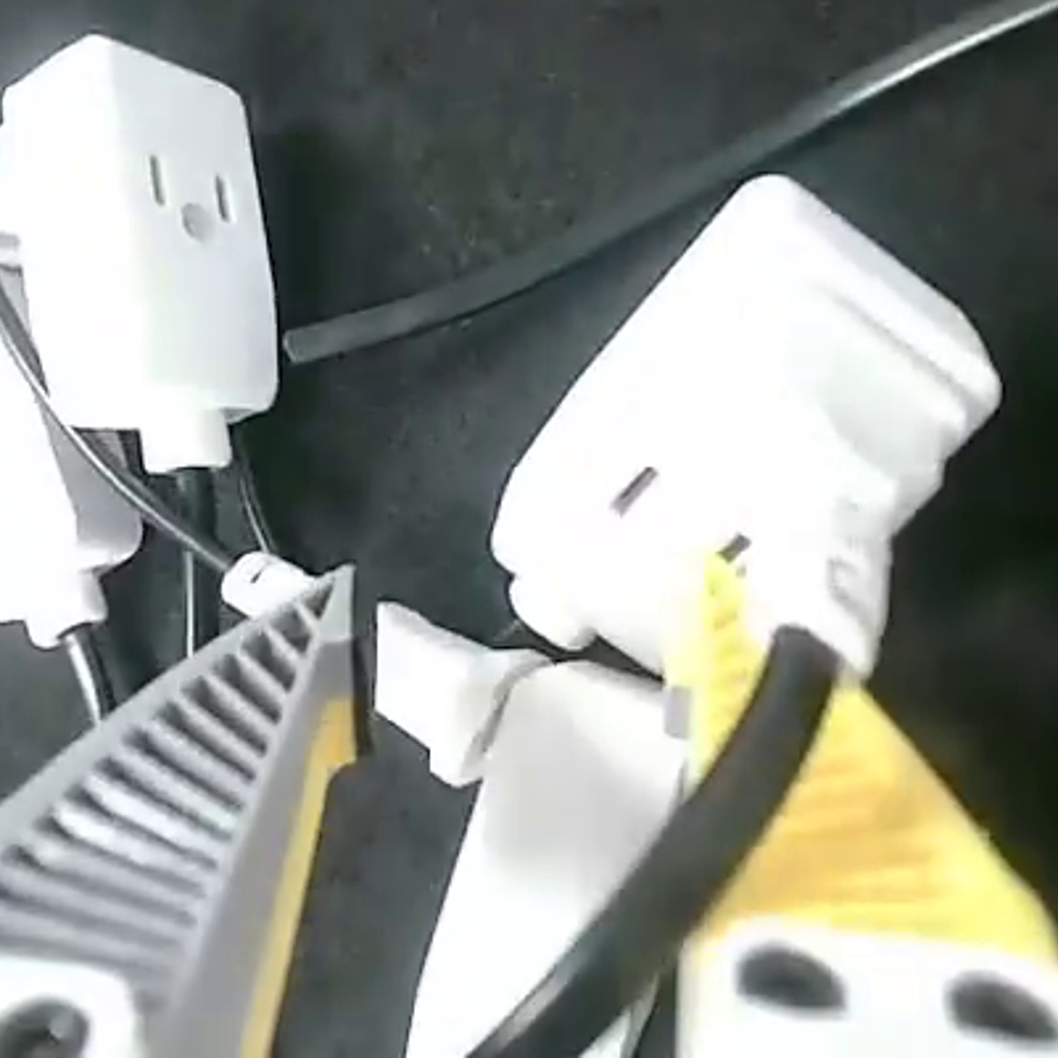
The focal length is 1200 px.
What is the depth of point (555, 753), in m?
0.124
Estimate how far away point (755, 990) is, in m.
0.074
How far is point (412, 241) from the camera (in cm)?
17.4
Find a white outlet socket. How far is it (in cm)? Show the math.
Location: (742, 439)
Edges: (631, 653), (907, 267)
Span in the image = sqrt((907 - 631)^2 + (653 - 267)^2) = 475 px
Physical span: about 4.9 cm
Distance = focal length * physical span / span in the image = 1200 * 4.9 / 475 = 12.4 cm
